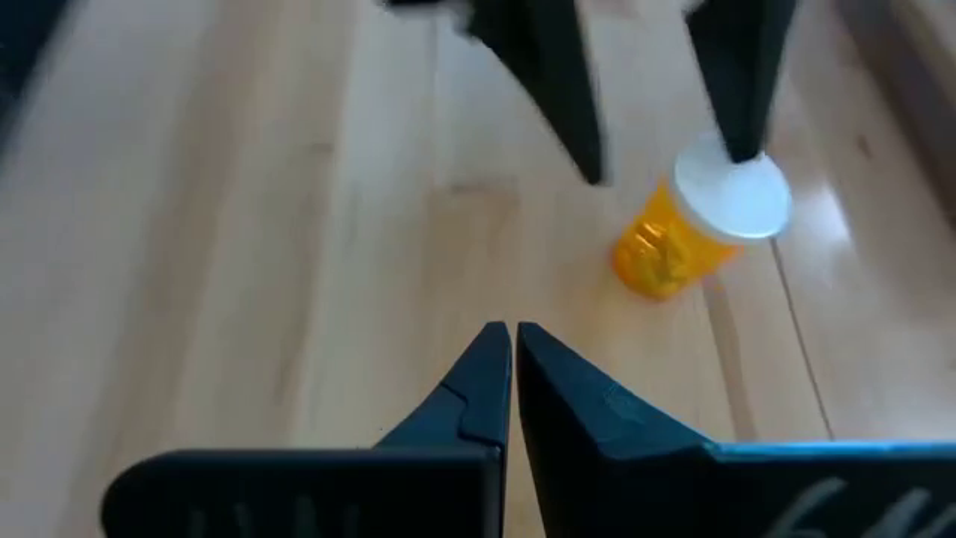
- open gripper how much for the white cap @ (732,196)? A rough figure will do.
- ~42mm
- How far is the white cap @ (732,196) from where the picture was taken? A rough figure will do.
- ~167mm
